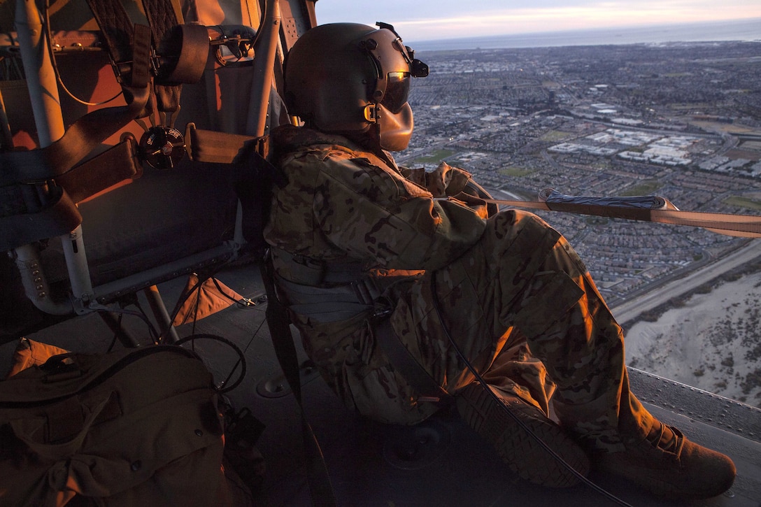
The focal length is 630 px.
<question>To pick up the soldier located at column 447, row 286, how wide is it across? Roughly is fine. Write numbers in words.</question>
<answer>Fifty-seven centimetres</answer>
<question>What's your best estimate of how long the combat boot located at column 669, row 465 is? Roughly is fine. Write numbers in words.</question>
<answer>Twenty-eight centimetres</answer>
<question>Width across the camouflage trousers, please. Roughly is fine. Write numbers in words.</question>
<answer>Thirty-eight centimetres</answer>
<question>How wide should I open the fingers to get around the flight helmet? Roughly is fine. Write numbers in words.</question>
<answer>Twenty-nine centimetres</answer>
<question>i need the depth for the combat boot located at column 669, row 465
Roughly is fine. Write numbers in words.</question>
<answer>One hundred thirty centimetres</answer>
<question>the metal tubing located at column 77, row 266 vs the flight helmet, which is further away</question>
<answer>The flight helmet</answer>
